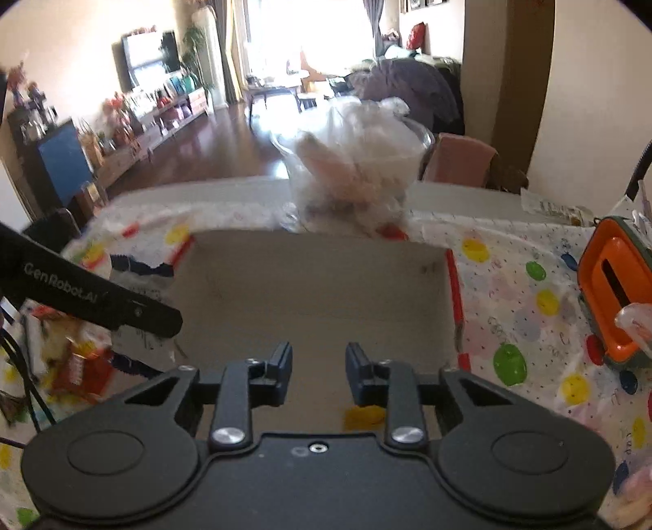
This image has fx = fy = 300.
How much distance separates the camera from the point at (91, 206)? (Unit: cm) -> 185.9 centimeters
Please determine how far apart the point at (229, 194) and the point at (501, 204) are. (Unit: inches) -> 21.6 inches
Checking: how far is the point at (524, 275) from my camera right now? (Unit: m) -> 0.382 meters
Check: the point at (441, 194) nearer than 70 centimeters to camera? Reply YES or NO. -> YES
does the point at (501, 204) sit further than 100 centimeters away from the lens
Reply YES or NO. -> NO
